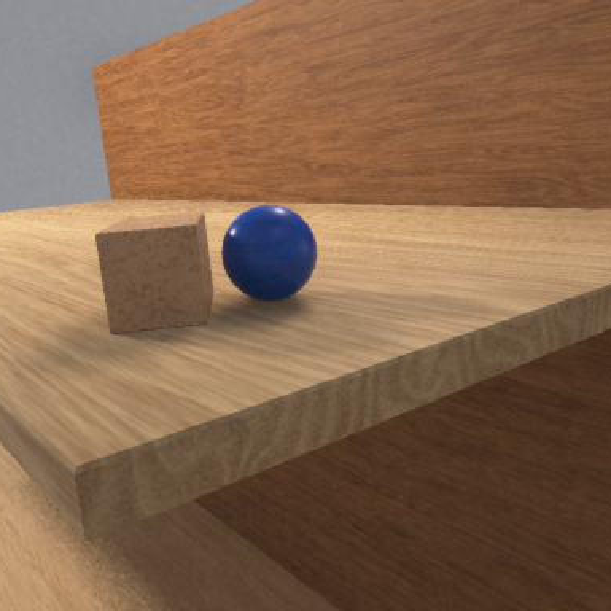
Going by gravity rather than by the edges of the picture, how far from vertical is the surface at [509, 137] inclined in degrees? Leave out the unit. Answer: 0
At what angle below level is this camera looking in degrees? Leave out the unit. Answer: 13
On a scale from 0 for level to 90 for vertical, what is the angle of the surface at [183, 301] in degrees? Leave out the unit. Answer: 90
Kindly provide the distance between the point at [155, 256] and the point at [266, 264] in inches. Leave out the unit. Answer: 2.8
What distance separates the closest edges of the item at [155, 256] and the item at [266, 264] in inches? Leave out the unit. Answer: 0.4
